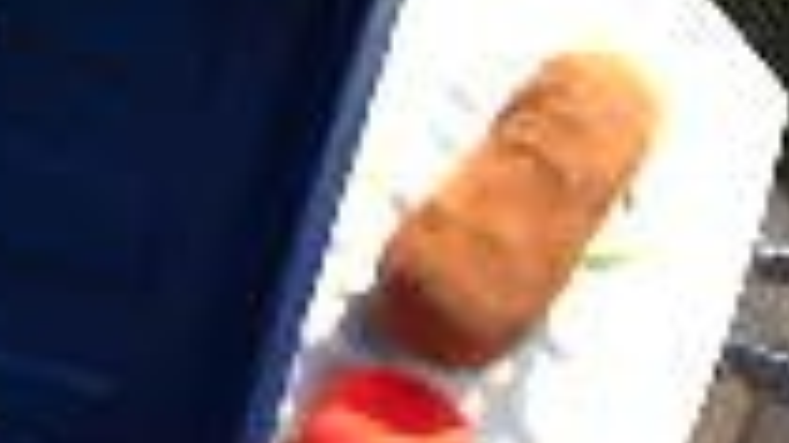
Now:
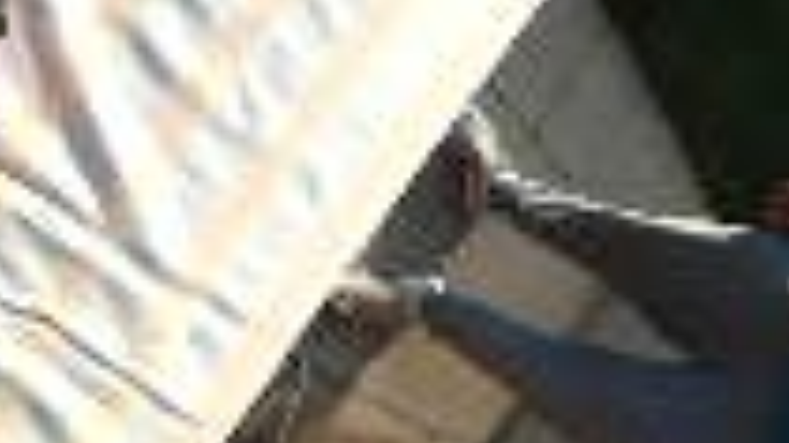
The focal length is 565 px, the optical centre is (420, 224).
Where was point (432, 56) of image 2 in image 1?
[714, 268]
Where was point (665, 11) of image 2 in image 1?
hidden
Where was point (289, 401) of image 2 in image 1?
out of view
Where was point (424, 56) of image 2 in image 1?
[710, 270]
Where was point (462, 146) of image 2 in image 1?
hidden
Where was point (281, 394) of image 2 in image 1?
out of view
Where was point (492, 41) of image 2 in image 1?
[746, 238]
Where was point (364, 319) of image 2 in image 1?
out of view
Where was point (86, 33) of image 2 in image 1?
hidden
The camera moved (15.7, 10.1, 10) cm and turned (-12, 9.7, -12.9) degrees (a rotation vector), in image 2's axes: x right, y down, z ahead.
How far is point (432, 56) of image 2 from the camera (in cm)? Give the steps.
Same point in image 1: (714, 268)
Lens distortion: too large to triangulate
Depth by eye ≈ 37.5 cm
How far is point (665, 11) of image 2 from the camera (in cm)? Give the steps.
Same point in image 1: hidden, so can't triangulate
Depth by eye ≈ 153.1 cm
